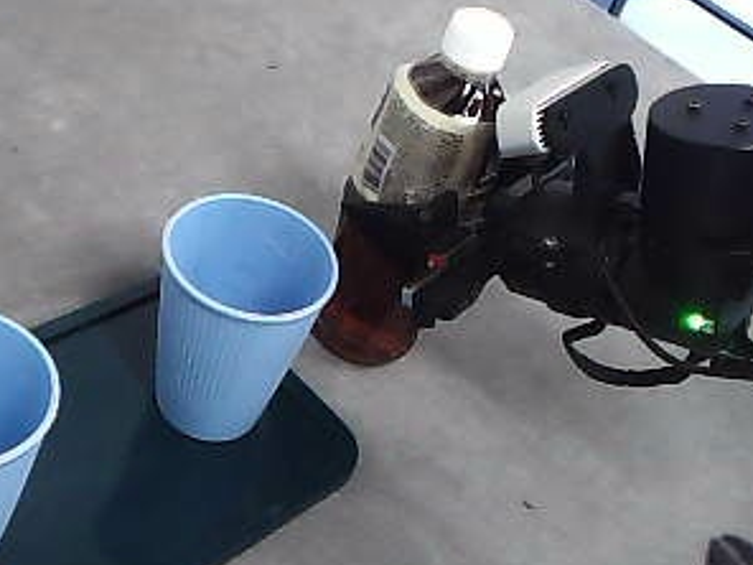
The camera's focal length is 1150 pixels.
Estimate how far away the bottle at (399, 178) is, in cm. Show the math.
Actual size: about 6.5 cm
Endpoints: (354, 162), (478, 207)
Size in pixels = sqrt((478 - 354)^2 + (207 - 162)^2) = 132 px
Distance = focal length * actual size / size in pixels = 1150 * 6.5 / 132 = 56.6 cm
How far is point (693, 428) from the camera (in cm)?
70.4
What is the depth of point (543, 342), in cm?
72.5
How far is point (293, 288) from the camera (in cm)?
57.4
